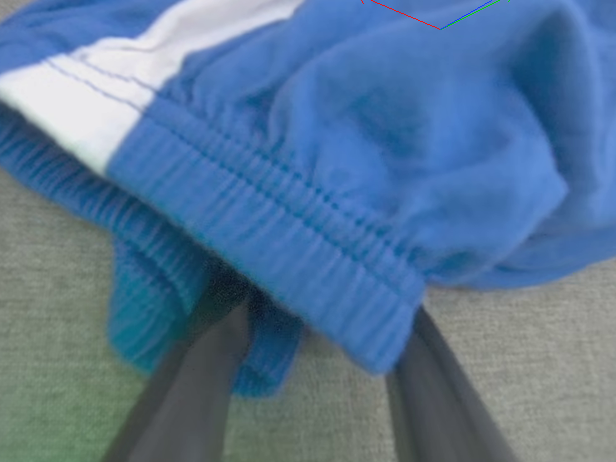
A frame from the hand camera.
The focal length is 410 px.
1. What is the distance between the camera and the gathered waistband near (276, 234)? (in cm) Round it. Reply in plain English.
The gathered waistband near (276, 234) sits 7 cm from the camera.
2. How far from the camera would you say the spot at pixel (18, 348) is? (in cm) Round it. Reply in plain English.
Measured from the camera, the spot at pixel (18, 348) is 8 cm away.
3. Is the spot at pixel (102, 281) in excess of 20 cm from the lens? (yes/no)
no
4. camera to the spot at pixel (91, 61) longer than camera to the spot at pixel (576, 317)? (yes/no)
no
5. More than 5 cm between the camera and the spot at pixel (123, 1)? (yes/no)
yes
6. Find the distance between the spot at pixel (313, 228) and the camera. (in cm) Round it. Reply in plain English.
In camera coordinates, the spot at pixel (313, 228) has a depth of 8 cm.
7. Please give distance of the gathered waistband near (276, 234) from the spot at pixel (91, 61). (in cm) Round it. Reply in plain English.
The real-world distance between the gathered waistband near (276, 234) and the spot at pixel (91, 61) is approximately 6 cm.
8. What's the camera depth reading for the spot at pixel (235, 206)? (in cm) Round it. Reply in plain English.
The spot at pixel (235, 206) has a depth from the camera of 8 cm.
